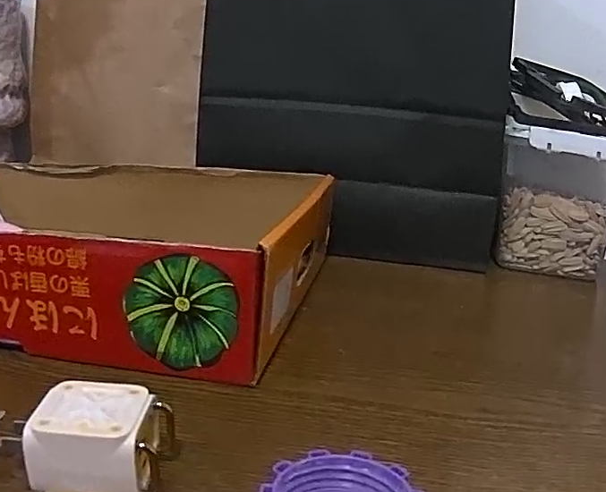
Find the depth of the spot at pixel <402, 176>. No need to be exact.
532 mm
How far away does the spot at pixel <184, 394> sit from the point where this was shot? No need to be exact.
309 mm
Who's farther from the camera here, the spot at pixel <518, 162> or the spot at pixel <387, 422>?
The spot at pixel <518, 162>
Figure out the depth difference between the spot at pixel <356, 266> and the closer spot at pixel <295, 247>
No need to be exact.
160 mm
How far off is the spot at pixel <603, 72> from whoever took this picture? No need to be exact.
589 mm
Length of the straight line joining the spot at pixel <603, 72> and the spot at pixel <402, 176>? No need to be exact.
248 mm
